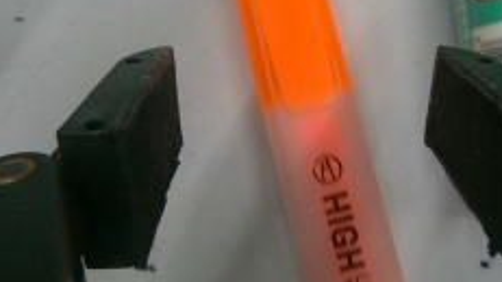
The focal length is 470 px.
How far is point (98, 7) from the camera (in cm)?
13.1
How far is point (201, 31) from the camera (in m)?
0.132
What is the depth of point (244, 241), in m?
0.126
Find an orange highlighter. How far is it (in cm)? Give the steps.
Location: (353, 280)
Endpoints: (278, 179), (368, 156)
Size in the image = sqrt((368 - 278)**2 + (179 - 156)**2) = 93 px
True size ~ 2.4 cm
Depth = focal length * true size / size in the image = 470 * 2.4 / 93 = 12.1 cm
